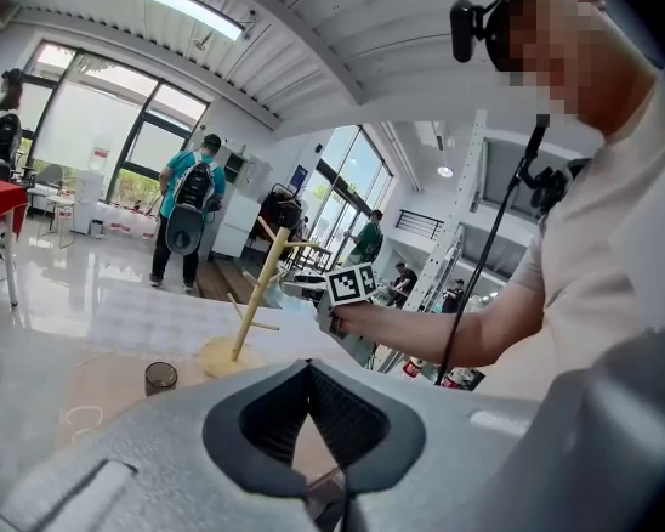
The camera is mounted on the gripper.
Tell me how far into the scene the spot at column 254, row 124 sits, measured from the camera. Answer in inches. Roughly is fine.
Approximately 100 inches.
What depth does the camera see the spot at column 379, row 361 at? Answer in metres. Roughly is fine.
Close to 0.67 metres.
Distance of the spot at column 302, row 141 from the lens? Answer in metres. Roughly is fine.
About 3.34 metres from the camera.
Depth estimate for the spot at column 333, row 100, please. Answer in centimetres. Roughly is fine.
The spot at column 333, row 100 sits about 198 centimetres away.
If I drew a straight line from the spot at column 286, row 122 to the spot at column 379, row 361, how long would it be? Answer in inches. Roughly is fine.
It comes to 144 inches.
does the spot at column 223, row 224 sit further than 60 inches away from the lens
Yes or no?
yes
